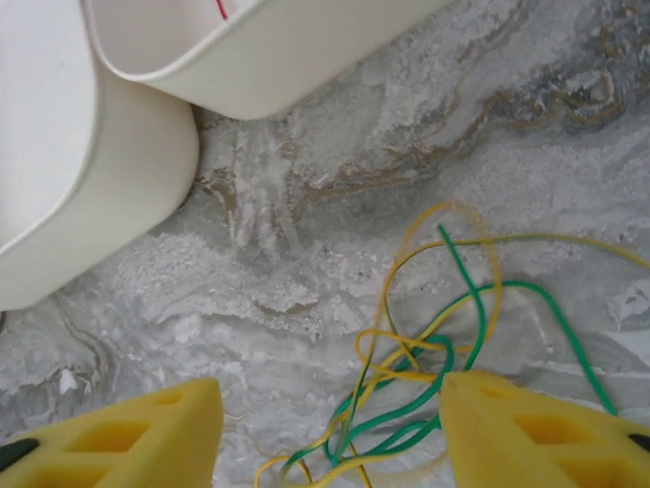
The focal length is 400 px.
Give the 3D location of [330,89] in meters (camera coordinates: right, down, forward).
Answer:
(0.002, -0.082, 0.209)

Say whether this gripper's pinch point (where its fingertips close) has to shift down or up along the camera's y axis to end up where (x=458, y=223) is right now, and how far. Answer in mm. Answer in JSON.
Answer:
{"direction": "up", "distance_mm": 45}

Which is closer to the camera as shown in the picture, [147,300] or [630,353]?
[630,353]

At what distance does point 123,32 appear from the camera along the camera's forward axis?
0.194 meters

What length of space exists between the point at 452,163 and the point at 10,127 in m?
0.406

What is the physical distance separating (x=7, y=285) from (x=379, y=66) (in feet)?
0.854

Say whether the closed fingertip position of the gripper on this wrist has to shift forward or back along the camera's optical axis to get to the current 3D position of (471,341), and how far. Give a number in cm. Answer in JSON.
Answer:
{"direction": "forward", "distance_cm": 7.2}

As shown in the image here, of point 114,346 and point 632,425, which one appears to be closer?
point 632,425

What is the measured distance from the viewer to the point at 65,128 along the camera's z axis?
32.3 centimetres

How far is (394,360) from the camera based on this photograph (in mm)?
180

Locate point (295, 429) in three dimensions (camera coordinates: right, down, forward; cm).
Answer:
(-1.6, 9.4, 20.1)

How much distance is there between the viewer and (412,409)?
0.569 feet

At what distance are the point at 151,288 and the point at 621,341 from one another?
252mm

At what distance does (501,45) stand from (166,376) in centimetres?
25.7

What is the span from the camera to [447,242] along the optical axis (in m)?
0.174

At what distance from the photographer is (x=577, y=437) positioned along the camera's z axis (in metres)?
0.067

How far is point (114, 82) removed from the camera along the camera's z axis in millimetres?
184

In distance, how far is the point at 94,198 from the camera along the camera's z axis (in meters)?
0.193

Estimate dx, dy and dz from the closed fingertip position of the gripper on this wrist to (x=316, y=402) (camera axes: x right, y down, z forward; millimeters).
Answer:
(-6, 43, 103)

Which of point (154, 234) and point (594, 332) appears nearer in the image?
point (594, 332)

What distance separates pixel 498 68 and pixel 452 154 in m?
0.041

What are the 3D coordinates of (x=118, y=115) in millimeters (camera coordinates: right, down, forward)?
(-98, -61, 186)

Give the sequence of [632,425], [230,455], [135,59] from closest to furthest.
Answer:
1. [632,425]
2. [135,59]
3. [230,455]

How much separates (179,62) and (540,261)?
0.162 metres

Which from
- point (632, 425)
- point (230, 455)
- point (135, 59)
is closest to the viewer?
point (632, 425)

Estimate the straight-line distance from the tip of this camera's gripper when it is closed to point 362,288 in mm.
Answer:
100

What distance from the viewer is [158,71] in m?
0.158
